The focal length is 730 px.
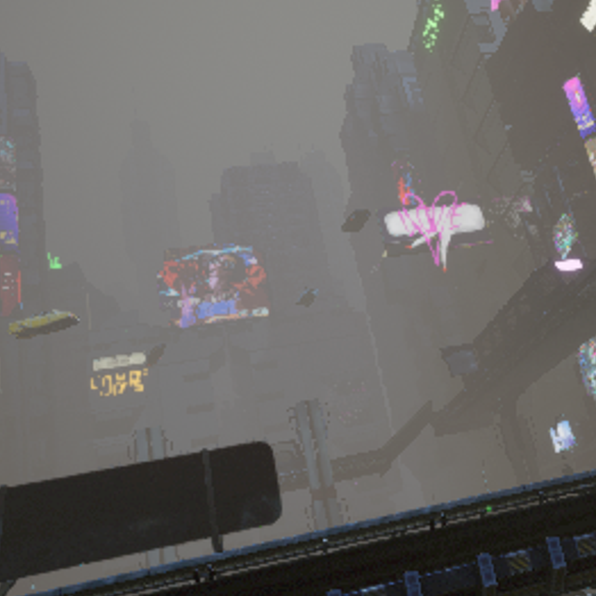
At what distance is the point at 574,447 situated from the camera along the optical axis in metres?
73.8

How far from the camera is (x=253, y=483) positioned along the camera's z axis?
18267 mm

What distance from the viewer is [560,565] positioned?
40.6ft

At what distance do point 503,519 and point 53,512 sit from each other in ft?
35.0

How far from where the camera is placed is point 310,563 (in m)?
12.1

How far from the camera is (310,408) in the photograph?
222 feet

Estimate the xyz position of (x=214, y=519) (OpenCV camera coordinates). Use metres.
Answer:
(-1.73, 5.06, 16.99)

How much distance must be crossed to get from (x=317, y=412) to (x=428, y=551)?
55539 millimetres

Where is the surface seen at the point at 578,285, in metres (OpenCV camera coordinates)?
(16.55, -0.71, 40.44)

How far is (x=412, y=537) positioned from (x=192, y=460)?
298 inches

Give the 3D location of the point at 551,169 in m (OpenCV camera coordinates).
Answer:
(21.95, -10.94, 59.59)

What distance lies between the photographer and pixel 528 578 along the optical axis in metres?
12.6

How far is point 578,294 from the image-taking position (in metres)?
41.5

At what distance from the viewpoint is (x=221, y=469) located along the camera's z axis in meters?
18.4

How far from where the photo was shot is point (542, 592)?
12.8 m
